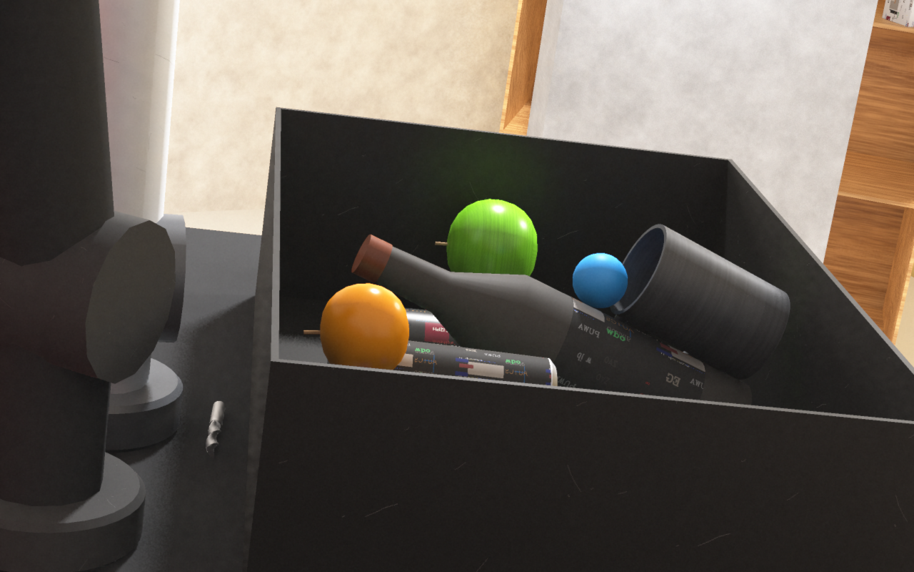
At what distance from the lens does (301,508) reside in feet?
3.450

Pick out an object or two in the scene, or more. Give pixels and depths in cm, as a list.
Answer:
- bottle [545, 329]: 131.1 cm

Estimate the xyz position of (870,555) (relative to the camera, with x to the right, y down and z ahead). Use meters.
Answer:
(0.242, 0.157, 1.093)

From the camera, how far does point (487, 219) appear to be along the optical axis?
1.539 metres

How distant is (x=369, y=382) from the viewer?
1.031m

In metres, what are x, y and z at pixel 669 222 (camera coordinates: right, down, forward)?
(0.187, -0.056, 1.647)

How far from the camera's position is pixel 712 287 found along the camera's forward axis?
132.7 centimetres

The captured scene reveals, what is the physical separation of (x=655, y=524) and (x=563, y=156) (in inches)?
23.60

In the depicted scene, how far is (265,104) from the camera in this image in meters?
4.281

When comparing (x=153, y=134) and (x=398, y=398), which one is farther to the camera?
(x=153, y=134)

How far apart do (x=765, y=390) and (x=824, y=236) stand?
4.537ft

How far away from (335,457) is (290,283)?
604mm

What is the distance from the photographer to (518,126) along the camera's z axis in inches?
121.73

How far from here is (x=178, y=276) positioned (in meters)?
1.268

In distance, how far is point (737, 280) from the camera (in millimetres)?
1340

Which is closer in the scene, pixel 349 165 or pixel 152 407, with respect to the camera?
pixel 152 407

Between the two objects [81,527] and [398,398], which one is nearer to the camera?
[398,398]

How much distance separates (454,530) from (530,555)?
0.047 metres
